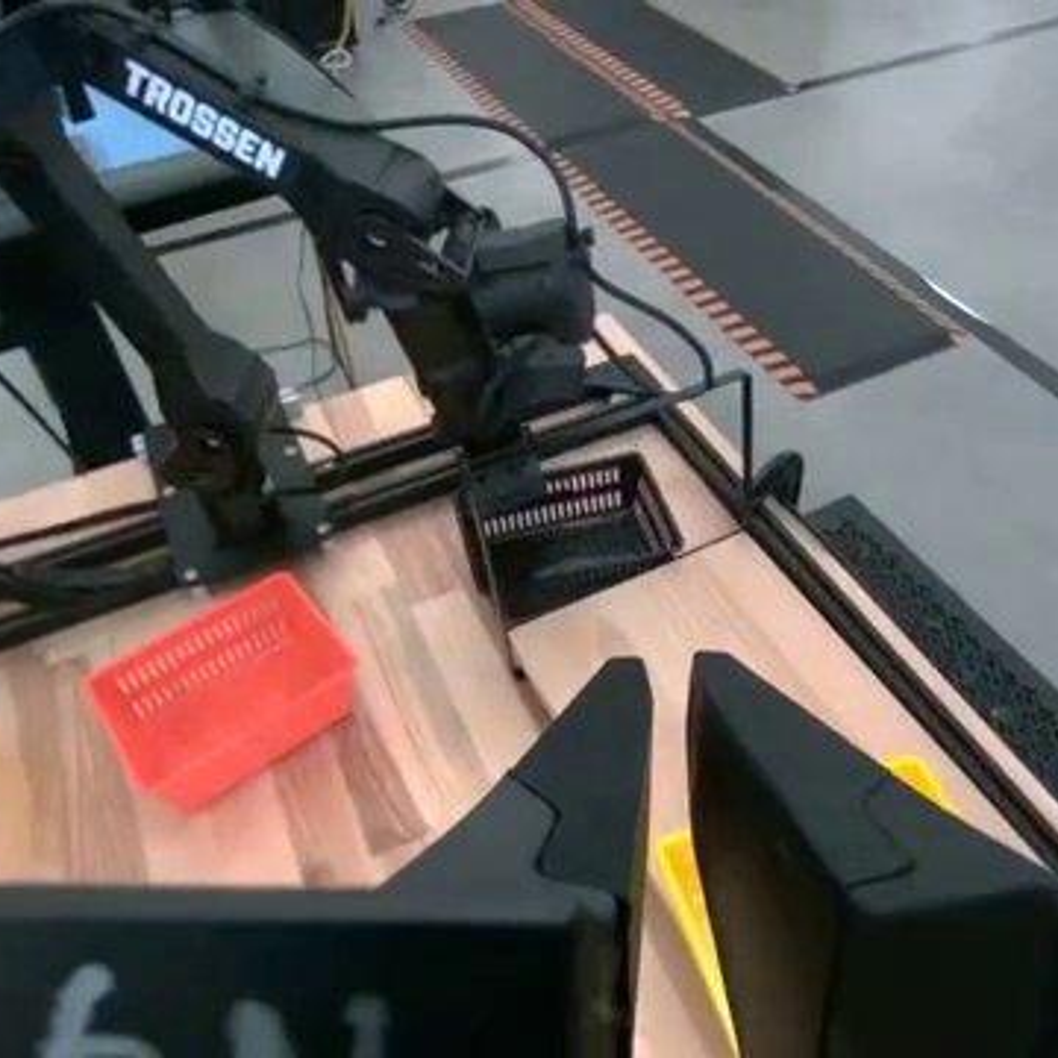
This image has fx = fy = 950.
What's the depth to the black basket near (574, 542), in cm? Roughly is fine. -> ~77 cm
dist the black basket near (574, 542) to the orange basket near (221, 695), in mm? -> ~291 mm
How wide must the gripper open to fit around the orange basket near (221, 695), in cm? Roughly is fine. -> ~16 cm
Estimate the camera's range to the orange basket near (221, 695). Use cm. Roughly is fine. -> ~69 cm
